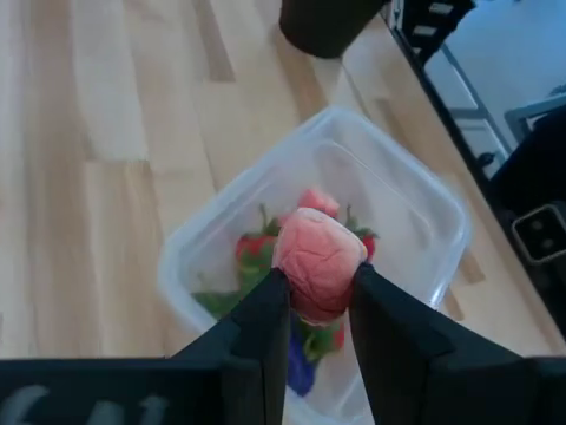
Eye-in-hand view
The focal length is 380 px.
d(the surface at <474, 268>, the surface at <260, 154>): 21.4 centimeters
measured depth of the surface at <427, 294>: 21.4 centimeters
closer to camera (the surface at <474, 268> vs the surface at <538, 28>): The surface at <474, 268>
more distant: the surface at <250, 217> or the surface at <383, 113>: The surface at <383, 113>
